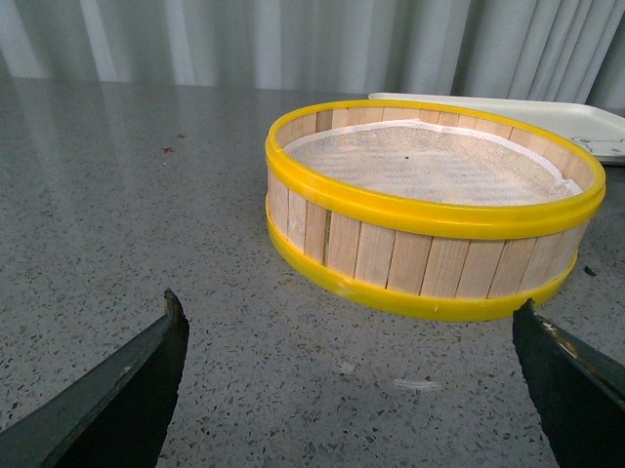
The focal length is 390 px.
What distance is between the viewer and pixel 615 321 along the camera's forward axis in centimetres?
21.3

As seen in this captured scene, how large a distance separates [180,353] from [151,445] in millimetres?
20

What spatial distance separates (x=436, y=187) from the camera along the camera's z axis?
28.6 centimetres

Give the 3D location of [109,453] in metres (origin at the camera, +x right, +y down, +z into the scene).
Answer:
(-0.036, 0.038, 0.068)

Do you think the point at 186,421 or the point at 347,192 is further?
the point at 347,192

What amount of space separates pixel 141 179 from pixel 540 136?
333 millimetres

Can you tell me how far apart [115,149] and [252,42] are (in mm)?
389

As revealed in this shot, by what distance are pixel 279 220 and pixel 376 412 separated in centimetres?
12.7

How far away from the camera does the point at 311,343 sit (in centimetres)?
18.8

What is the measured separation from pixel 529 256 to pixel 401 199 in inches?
2.89

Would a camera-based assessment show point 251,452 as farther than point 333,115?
No

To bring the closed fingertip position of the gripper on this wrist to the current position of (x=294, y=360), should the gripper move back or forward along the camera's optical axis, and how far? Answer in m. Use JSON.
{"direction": "forward", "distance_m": 0.077}

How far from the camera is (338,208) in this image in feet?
0.63

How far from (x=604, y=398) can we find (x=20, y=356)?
213mm

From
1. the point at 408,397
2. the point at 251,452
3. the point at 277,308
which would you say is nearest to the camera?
the point at 251,452

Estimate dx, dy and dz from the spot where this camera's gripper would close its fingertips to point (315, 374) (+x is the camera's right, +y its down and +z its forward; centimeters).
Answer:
(-0.7, 3.8, 7.0)

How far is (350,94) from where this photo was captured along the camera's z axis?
2.348 ft

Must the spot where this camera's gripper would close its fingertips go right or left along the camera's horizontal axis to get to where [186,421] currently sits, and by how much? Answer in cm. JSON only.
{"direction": "left", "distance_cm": 5.8}

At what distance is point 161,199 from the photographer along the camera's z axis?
0.32m

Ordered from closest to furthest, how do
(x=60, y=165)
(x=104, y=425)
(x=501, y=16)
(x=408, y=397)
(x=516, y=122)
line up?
1. (x=104, y=425)
2. (x=408, y=397)
3. (x=516, y=122)
4. (x=60, y=165)
5. (x=501, y=16)

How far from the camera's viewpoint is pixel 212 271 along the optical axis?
0.23 m

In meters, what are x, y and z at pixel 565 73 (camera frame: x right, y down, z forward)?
(0.449, -0.294, 0.681)

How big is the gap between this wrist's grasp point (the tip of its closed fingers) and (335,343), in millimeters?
92

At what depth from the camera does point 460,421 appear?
15.5cm

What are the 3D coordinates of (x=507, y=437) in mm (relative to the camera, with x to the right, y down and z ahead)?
(76, 77, 150)

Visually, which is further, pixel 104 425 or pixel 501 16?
pixel 501 16

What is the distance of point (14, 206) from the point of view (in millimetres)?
296
